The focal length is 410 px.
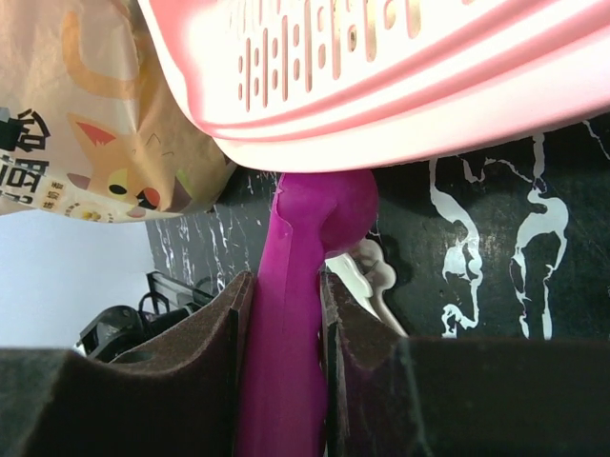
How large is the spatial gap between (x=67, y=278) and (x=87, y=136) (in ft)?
1.995

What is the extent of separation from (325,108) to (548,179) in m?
0.097

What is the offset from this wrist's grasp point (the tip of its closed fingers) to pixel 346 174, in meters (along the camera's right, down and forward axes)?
(0.024, -0.042, 0.024)

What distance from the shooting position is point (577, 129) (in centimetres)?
14.4

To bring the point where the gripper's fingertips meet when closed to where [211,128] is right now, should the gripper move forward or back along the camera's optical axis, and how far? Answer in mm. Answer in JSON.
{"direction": "forward", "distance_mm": 28}

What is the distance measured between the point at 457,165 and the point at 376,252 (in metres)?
0.074

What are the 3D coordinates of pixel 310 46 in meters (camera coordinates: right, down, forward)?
(0.002, -0.052, 0.117)

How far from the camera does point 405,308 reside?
237 mm

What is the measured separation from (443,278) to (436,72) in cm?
14.4

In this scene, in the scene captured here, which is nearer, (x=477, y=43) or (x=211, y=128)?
(x=477, y=43)

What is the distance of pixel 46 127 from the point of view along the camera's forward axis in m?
0.258

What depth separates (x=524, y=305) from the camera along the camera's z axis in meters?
0.174

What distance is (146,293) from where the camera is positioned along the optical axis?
862 mm

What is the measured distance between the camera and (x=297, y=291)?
0.430 ft

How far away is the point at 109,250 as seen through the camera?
0.819 meters

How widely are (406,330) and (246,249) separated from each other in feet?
0.701

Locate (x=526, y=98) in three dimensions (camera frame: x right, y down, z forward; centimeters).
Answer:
(4.1, -2.4, 7.6)

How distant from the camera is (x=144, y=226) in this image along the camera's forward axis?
854mm

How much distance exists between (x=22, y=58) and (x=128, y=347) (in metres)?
0.381

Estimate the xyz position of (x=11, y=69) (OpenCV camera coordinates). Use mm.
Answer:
(-158, -86, 223)

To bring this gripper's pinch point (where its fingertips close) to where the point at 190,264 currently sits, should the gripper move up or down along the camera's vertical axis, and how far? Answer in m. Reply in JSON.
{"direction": "down", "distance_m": 0.032}

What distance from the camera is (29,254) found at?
74.7 centimetres

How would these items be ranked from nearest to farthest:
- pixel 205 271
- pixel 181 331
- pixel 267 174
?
pixel 181 331 < pixel 267 174 < pixel 205 271

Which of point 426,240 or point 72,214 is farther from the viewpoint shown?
point 72,214

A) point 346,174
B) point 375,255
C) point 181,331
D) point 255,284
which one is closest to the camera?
point 181,331

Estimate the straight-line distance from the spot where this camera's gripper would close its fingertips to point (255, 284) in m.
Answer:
0.014

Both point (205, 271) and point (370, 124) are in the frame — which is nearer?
point (370, 124)
